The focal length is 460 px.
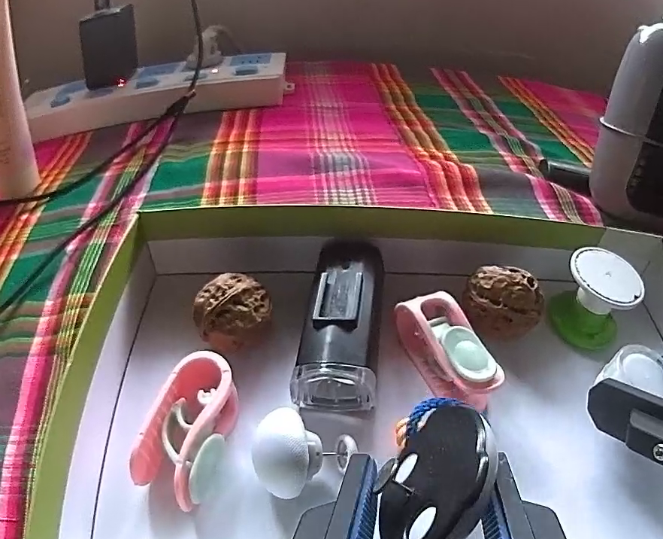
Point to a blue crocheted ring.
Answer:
(426, 408)

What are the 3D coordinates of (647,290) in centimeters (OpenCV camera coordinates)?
(15.5, 0.5, 19.1)

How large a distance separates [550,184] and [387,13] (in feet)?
1.016

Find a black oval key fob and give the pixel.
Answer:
[438,505]

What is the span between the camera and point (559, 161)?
293mm

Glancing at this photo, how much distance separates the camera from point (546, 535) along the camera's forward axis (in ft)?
0.236

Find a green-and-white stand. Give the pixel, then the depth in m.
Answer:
(595,297), 0.154 m

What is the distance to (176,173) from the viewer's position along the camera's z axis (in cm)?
27.0

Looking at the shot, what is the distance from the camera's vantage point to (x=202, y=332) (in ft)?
0.519

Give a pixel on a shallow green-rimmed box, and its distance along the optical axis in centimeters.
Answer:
[352, 212], 18.2 centimeters

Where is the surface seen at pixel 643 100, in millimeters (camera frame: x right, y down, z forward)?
(162, -101, 200)

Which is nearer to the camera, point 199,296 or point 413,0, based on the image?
point 199,296

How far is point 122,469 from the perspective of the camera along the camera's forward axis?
13.3 centimetres

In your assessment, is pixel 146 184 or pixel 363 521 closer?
pixel 363 521

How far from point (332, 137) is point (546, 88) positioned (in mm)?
303

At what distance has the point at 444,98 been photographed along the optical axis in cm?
38.4

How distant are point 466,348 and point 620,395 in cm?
5.3

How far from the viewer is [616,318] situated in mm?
186

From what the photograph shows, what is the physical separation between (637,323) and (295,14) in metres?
0.446

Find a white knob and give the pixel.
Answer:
(286,452)

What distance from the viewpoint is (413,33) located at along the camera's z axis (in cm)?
47.4

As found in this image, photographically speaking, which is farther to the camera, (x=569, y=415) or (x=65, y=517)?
(x=569, y=415)
